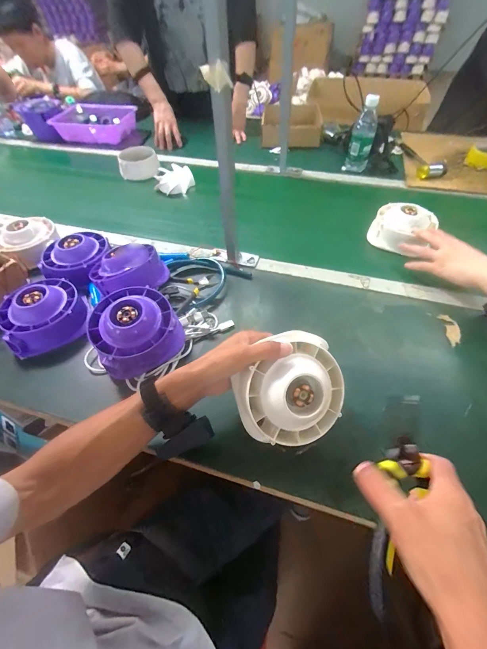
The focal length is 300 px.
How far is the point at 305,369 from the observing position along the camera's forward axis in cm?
35.8

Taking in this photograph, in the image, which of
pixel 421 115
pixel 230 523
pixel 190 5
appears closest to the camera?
pixel 230 523

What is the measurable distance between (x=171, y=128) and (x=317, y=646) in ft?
5.39

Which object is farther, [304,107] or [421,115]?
[421,115]

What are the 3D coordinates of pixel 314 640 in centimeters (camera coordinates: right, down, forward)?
(18.2, 80.5, 76.8)

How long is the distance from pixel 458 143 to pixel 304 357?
1086 mm

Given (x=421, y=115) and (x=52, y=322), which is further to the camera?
(x=421, y=115)

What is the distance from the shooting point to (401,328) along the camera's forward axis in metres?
0.53

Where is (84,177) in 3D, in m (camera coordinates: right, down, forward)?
(-0.546, -0.506, 1.020)

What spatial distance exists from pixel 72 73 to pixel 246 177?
136.1 centimetres

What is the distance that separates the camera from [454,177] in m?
0.84

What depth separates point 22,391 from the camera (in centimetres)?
46.2

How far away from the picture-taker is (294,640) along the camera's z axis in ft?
2.60

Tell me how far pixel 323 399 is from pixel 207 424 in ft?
0.50

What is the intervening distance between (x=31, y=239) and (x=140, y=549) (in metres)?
0.66

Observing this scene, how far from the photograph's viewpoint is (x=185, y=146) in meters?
1.12

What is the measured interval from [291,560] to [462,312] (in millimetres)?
905

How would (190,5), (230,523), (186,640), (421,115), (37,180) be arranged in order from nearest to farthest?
(186,640) < (230,523) < (190,5) < (37,180) < (421,115)

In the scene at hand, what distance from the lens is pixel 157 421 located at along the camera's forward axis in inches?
14.14

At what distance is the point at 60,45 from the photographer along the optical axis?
1.42m

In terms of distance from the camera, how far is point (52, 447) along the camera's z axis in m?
0.34

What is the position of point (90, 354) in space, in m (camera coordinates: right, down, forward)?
(-0.260, 0.051, 0.510)

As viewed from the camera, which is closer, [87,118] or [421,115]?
[87,118]
